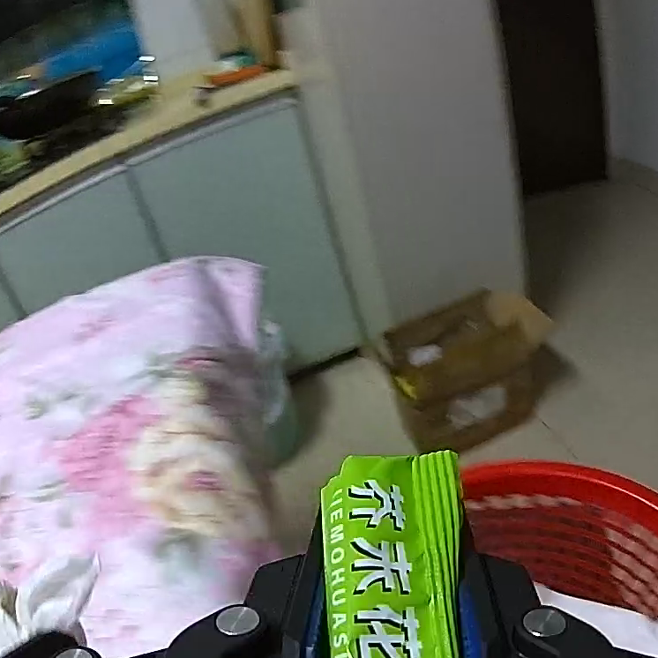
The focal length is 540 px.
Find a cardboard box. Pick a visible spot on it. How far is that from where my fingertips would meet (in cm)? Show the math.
Where the fingertips would meet: at (395, 539), depth ~ 12.9 cm
Cardboard box: at (457, 364), depth ~ 101.5 cm
Forward = object depth - fingertip depth = 101.5 - 12.9 = 88.6 cm
Right of the fingertips ~ 12.3 cm
Down from the fingertips ~ -8.2 cm
Distance = sqrt(forward**2 + right**2 + down**2) = sqrt(88.6**2 + 12.3**2 + (-8.2)**2) = 89.8 cm
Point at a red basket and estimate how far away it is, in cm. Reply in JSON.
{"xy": [589, 532], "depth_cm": 25.5}
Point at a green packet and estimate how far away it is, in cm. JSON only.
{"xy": [388, 512], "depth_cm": 9.3}
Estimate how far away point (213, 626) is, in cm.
7.2
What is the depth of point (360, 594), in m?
0.080
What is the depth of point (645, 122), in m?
1.804
